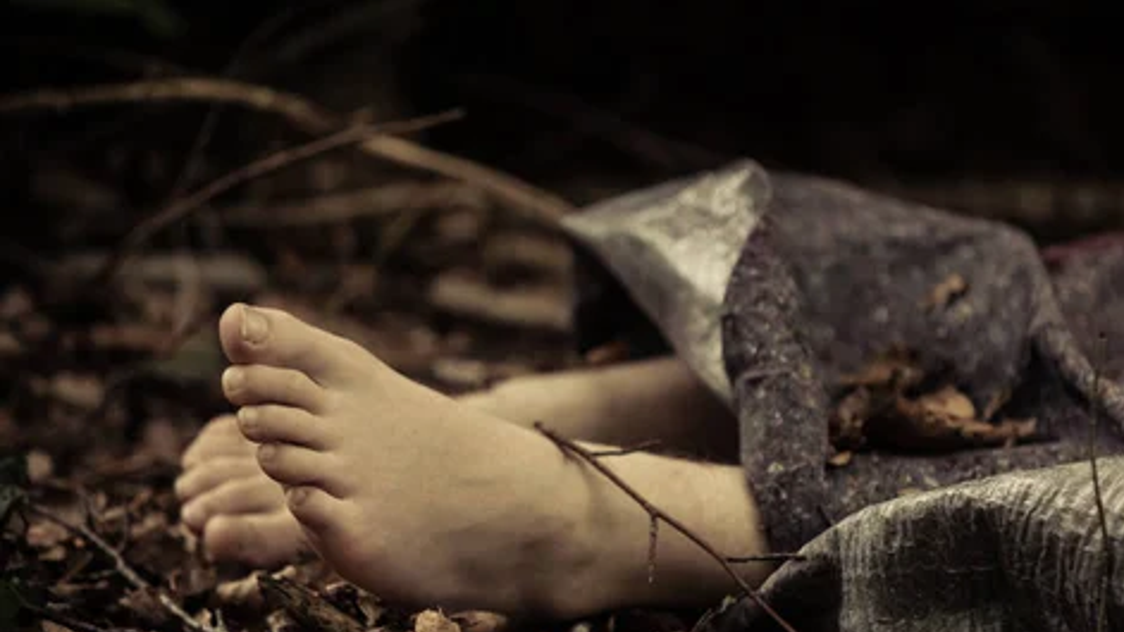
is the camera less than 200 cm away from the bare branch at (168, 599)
yep
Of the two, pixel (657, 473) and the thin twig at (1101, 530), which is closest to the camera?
the thin twig at (1101, 530)
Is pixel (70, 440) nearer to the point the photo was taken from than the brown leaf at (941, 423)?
nope
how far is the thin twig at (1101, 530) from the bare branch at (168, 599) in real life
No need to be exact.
51 cm
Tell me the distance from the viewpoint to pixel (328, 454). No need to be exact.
99 cm
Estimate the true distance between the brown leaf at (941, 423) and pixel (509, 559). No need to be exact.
25 cm
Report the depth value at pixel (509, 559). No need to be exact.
102 cm
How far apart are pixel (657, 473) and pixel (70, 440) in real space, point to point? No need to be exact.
52 cm
